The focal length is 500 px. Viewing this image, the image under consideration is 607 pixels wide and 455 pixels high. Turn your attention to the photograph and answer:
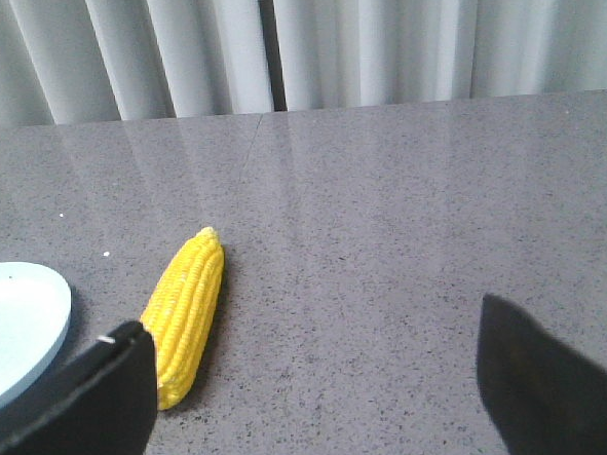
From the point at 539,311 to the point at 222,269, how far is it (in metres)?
0.257

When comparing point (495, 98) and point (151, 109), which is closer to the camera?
point (495, 98)

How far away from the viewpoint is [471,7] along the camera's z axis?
26.19 inches

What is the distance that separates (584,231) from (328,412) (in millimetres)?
295

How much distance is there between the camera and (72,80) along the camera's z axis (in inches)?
30.61

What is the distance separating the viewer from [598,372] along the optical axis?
85mm

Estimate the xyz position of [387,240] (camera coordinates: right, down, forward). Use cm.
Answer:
(8.0, 1.3, 47.9)

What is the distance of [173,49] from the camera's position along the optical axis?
2.415 feet

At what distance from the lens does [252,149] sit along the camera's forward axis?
666 mm

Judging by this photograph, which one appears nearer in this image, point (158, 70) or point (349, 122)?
point (349, 122)

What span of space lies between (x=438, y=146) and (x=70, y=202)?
44.3 centimetres

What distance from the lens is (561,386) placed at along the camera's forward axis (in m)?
0.083

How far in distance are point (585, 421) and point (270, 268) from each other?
392 mm

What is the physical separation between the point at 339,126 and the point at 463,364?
0.419 m

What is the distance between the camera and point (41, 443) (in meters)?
0.073

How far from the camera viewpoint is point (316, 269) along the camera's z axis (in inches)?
17.88

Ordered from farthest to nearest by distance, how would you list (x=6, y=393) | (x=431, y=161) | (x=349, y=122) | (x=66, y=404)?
(x=349, y=122)
(x=431, y=161)
(x=6, y=393)
(x=66, y=404)

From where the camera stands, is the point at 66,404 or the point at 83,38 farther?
the point at 83,38

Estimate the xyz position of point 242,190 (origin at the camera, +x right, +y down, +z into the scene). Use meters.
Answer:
(-0.070, -0.043, 0.581)

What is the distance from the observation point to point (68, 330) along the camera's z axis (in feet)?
1.378

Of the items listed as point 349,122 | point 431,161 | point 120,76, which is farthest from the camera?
point 120,76

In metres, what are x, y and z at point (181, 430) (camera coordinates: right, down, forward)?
(-0.079, 0.132, 0.336)

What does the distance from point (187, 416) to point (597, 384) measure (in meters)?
0.309
